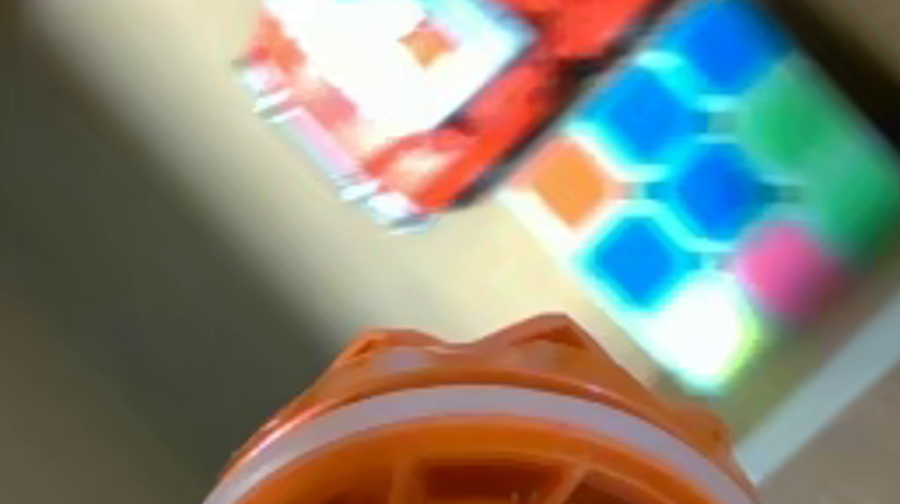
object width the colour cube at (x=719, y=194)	57 mm
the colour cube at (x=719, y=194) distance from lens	210 mm
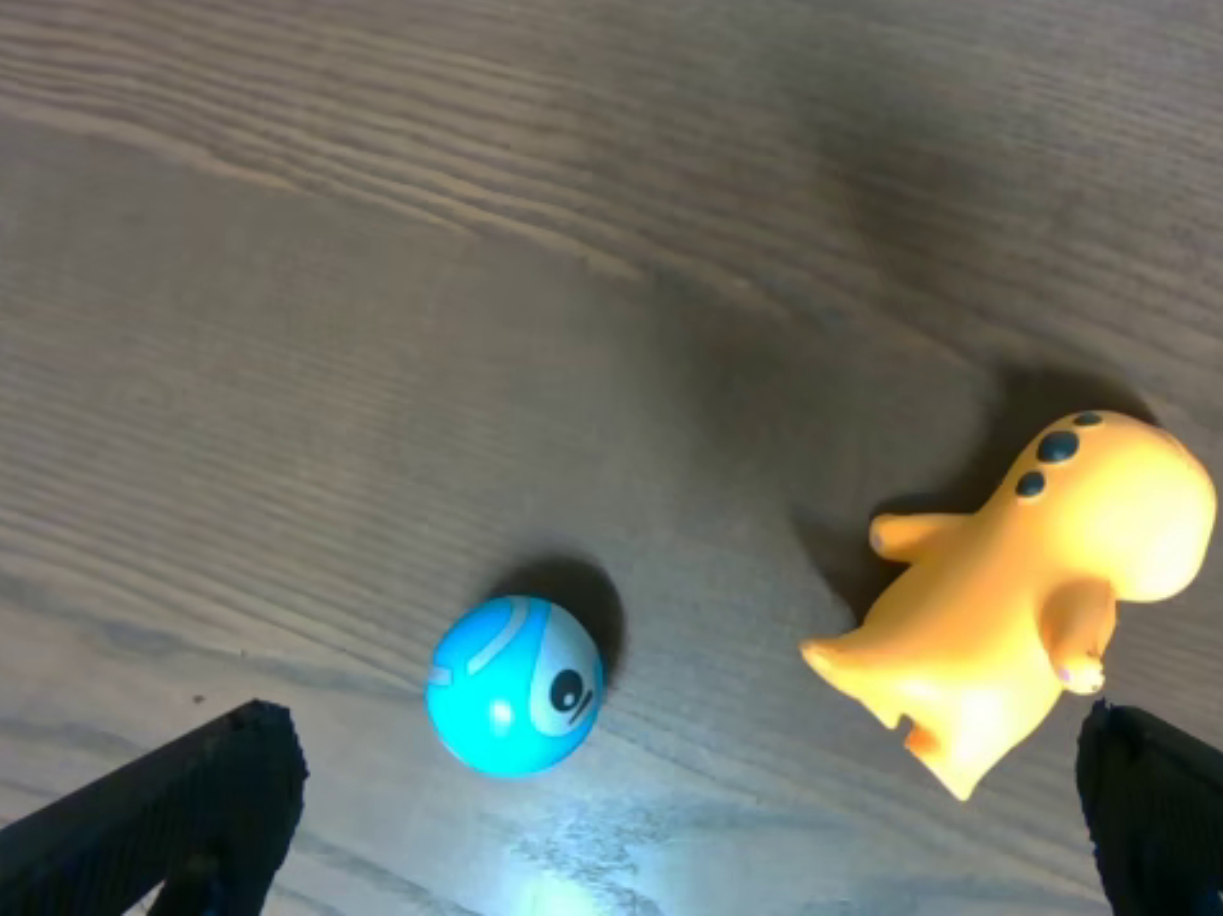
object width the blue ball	56 mm
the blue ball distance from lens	261 mm
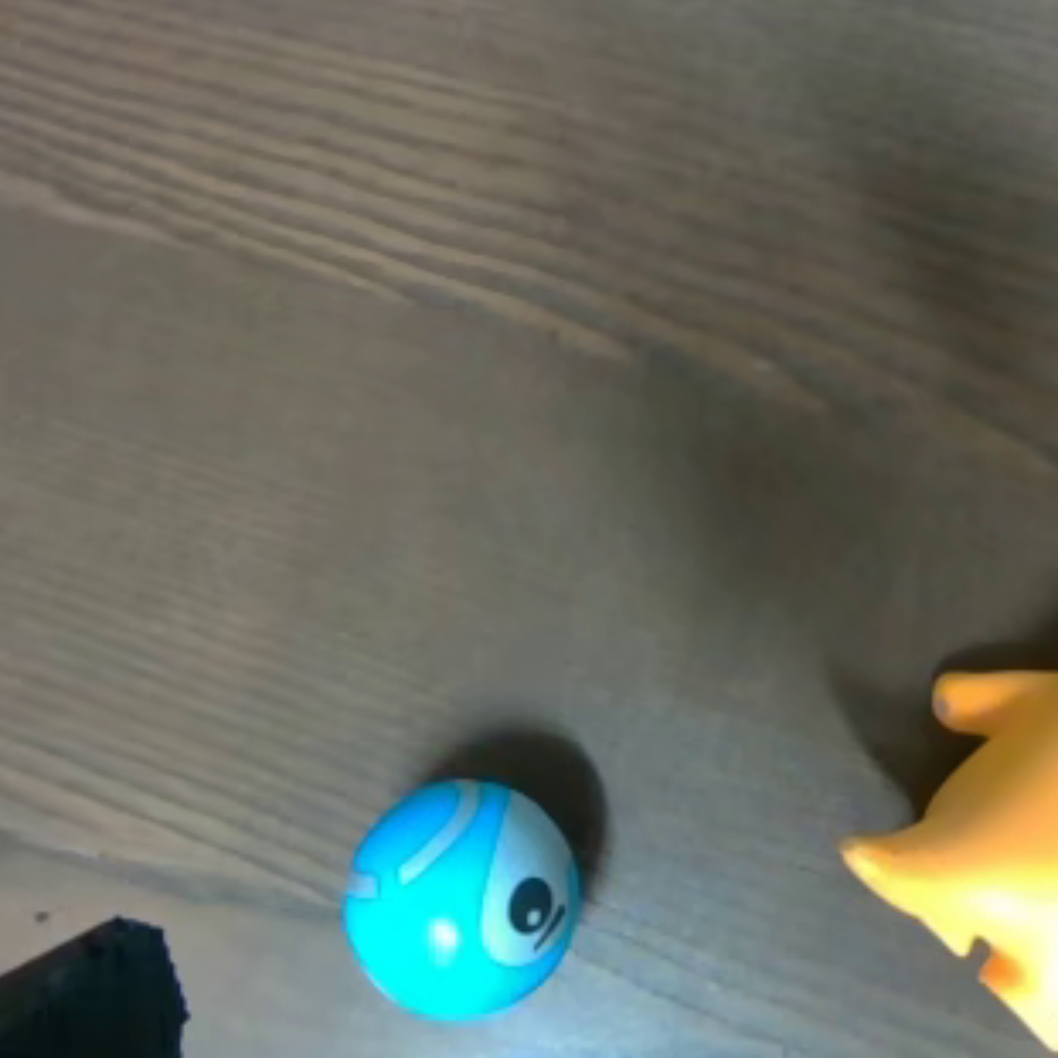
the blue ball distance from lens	261 mm
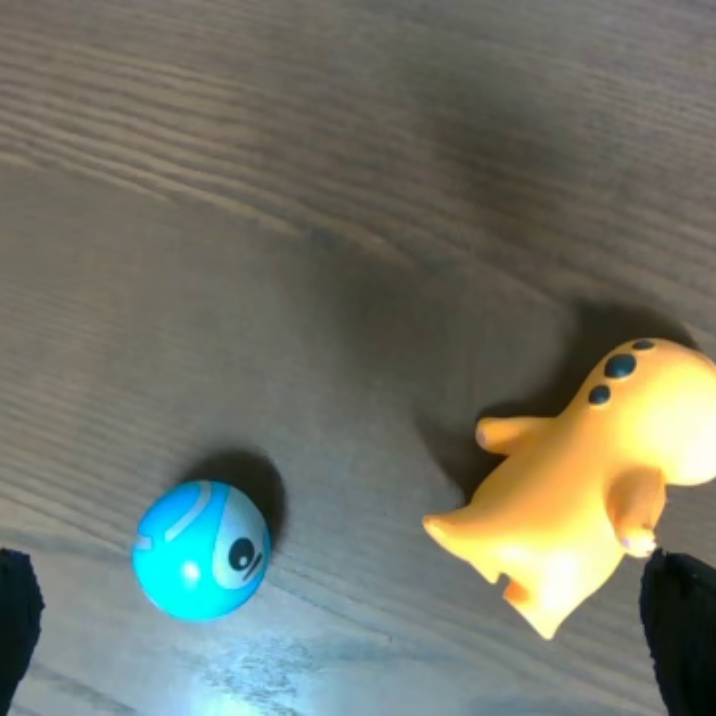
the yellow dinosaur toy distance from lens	257 mm
